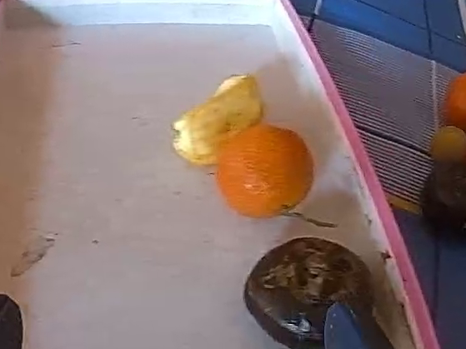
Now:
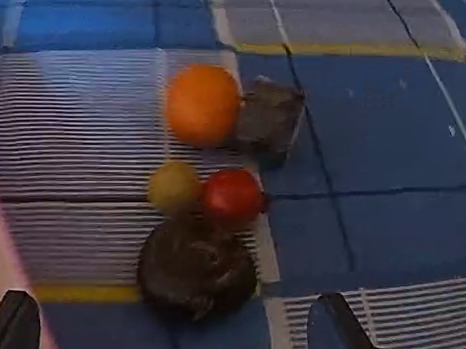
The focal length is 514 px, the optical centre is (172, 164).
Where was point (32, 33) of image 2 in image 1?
[334, 12]
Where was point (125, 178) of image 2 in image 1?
[408, 133]
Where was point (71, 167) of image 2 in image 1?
[369, 111]
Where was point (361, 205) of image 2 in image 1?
out of view
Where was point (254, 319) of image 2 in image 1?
out of view
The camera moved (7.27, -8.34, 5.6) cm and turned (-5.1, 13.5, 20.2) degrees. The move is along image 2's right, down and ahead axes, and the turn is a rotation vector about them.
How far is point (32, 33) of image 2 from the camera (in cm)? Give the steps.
Match in image 1: (334, 12)
Lens distortion: too large to triangulate
Depth ≈ 30.0 cm
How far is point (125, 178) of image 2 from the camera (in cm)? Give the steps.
Match in image 1: (408, 133)
Lens distortion: too large to triangulate
Depth ≈ 23.5 cm
